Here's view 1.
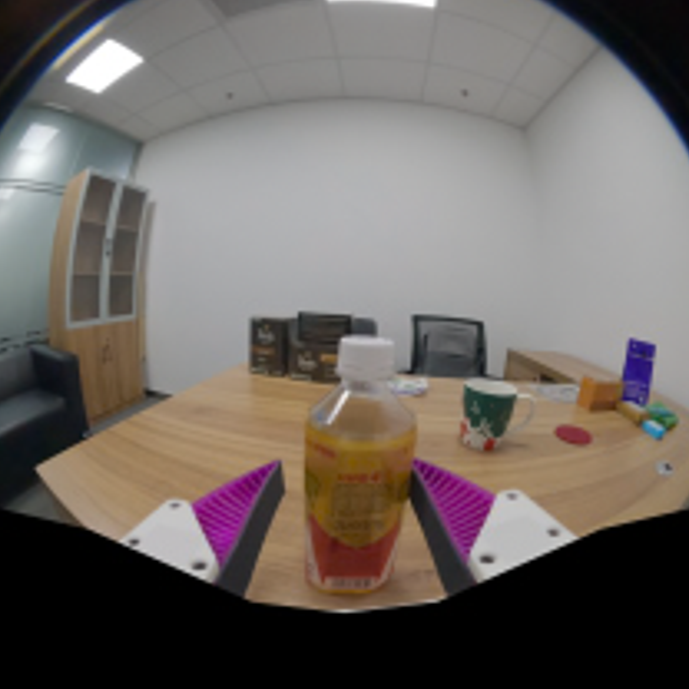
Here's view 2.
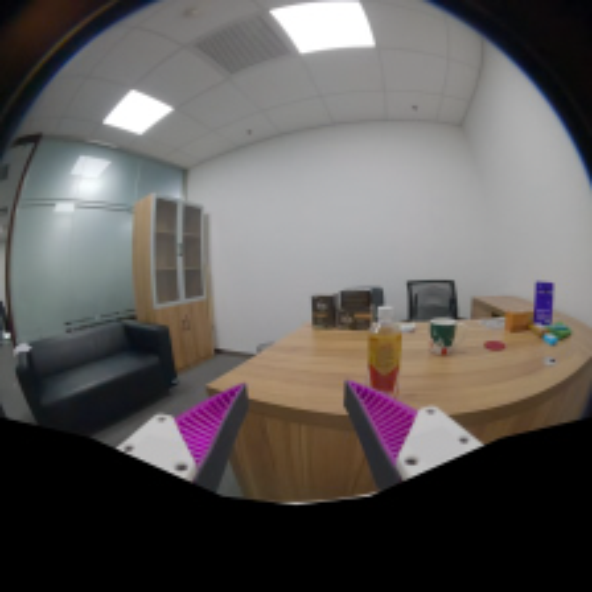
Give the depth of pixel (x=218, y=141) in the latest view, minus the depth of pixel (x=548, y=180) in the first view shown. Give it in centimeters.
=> 61.5 cm.
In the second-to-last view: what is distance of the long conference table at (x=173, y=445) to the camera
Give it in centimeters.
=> About 34.0 cm.
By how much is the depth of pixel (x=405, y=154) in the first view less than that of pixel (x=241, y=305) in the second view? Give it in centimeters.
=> 87.6 cm.
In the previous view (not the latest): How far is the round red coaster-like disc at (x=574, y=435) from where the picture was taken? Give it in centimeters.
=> About 39.1 cm.
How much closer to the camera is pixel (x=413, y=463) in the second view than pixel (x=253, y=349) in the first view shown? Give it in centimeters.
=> 65.7 cm.
